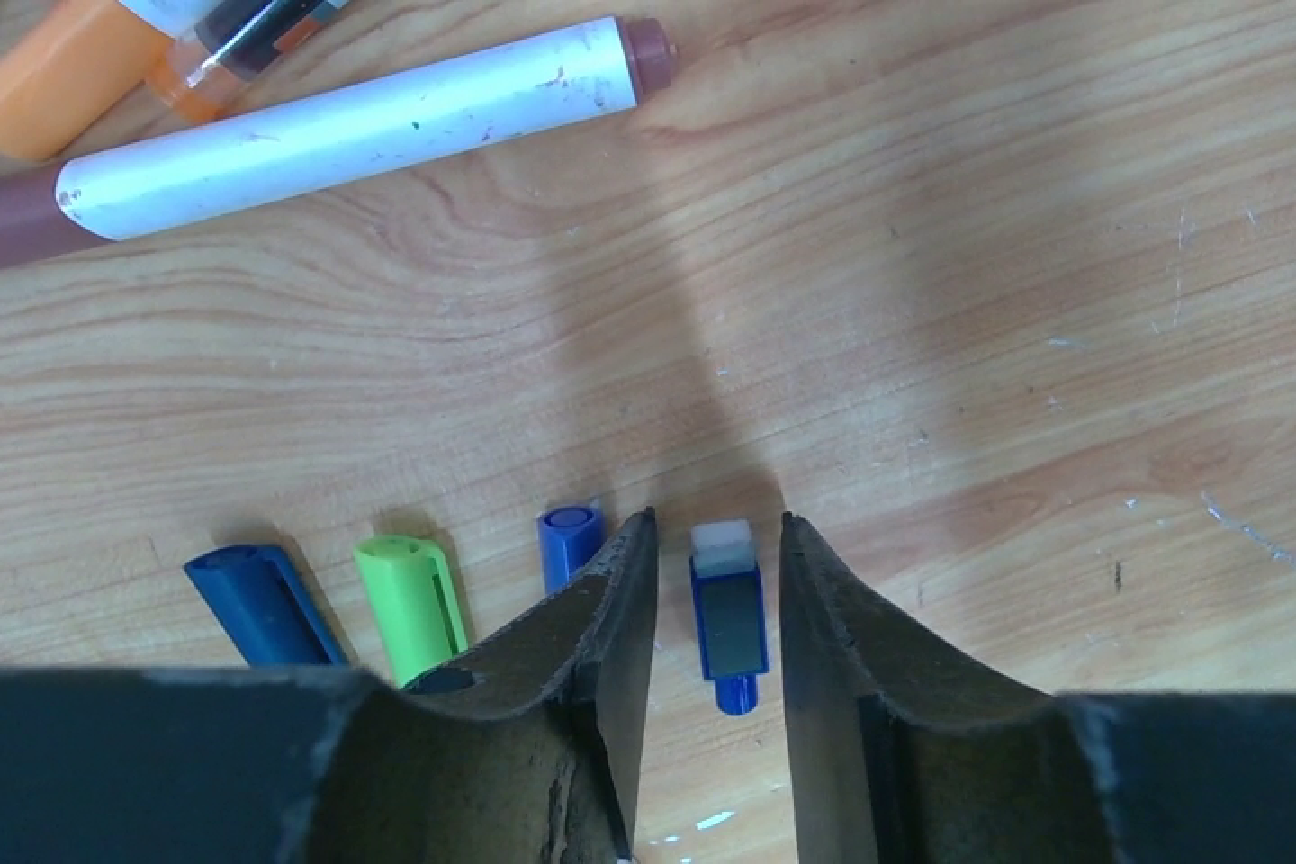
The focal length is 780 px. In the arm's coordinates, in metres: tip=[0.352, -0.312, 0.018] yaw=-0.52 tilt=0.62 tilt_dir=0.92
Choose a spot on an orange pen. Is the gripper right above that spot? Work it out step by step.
Orange pen: at (49, 99)
Where the gripper would land: (719, 530)
Error right in the picture ≈ -0.100 m
Error up in the picture ≈ 0.073 m
Picture right, in the arm's axes = (cos(yaw), sin(yaw)) = (cos(-0.52), sin(-0.52)) = (0.868, -0.497)
Picture up, in the arm's axes = (-sin(yaw), cos(yaw)) = (0.497, 0.868)
Move = error right × picture right + error up × picture up = -0.100 × (0.868, -0.497) + 0.073 × (0.497, 0.868) = (-0.051, 0.113) m
Target = tip + move = (0.352, -0.312) + (-0.051, 0.113) = (0.301, -0.199) m
Length of the move = √((-0.051)² + 0.113²) = 0.124 m
Lined up (within 0.02 m)? 0.124 ≥ 0.02, so no
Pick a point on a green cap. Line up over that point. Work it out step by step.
Green cap: at (409, 607)
Where the gripper would land: (719, 530)
Error right in the picture ≈ -0.057 m
Error up in the picture ≈ -0.011 m
Picture right, in the arm's axes = (cos(yaw), sin(yaw)) = (cos(-0.52), sin(-0.52)) = (0.868, -0.497)
Picture up, in the arm's axes = (-sin(yaw), cos(yaw)) = (0.497, 0.868)
Move = error right × picture right + error up × picture up = -0.057 × (0.868, -0.497) + (-0.011) × (0.497, 0.868) = (-0.055, 0.019) m
Target = tip + move = (0.352, -0.312) + (-0.055, 0.019) = (0.297, -0.293) m
Length of the move = √((-0.055)² + 0.019²) = 0.058 m
Already lined up (within 0.02 m)? 0.058 ≥ 0.02, so no
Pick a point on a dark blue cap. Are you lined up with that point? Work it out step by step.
Dark blue cap: at (261, 603)
Where the gripper would land: (719, 530)
Error right in the picture ≈ -0.083 m
Error up in the picture ≈ -0.010 m
Picture right, in the arm's axes = (cos(yaw), sin(yaw)) = (cos(-0.52), sin(-0.52)) = (0.868, -0.497)
Picture up, in the arm's axes = (-sin(yaw), cos(yaw)) = (0.497, 0.868)
Move = error right × picture right + error up × picture up = -0.083 × (0.868, -0.497) + (-0.010) × (0.497, 0.868) = (-0.077, 0.033) m
Target = tip + move = (0.352, -0.312) + (-0.077, 0.033) = (0.275, -0.279) m
Length of the move = √((-0.077)² + 0.033²) = 0.084 m
Lined up (within 0.02 m)? 0.084 ≥ 0.02, so no
